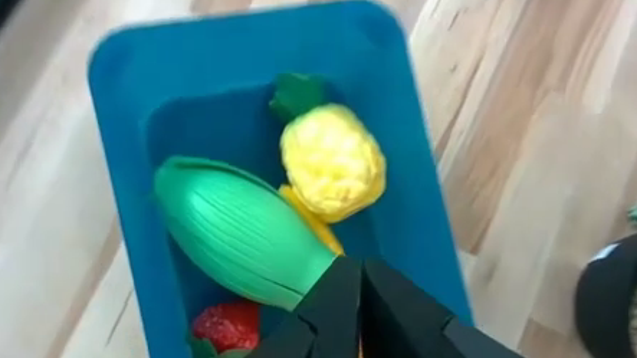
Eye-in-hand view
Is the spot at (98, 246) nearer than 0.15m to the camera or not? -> No.
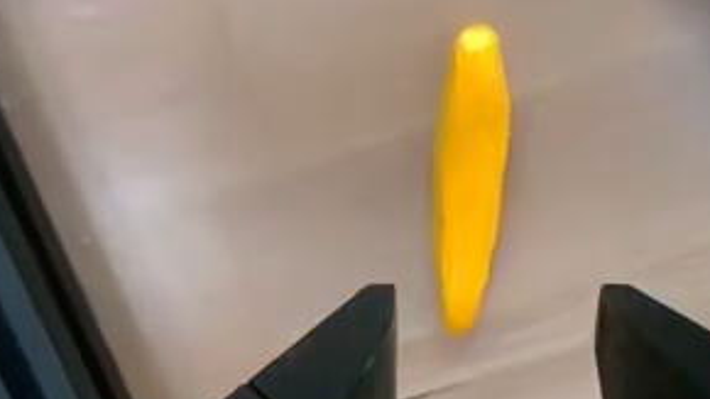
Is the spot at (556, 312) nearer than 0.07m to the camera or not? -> No.
